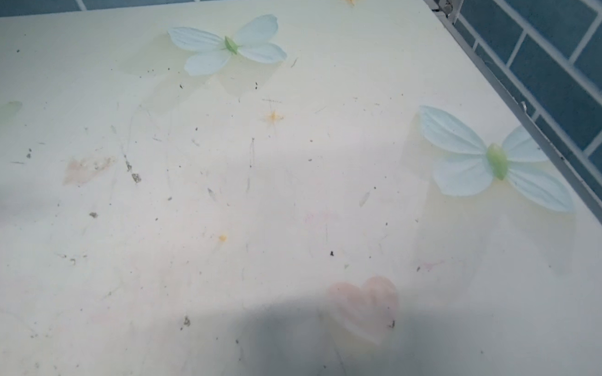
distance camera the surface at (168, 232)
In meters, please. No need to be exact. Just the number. 0.18
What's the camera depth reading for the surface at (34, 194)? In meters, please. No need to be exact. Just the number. 0.20
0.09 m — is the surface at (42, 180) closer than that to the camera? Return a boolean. false
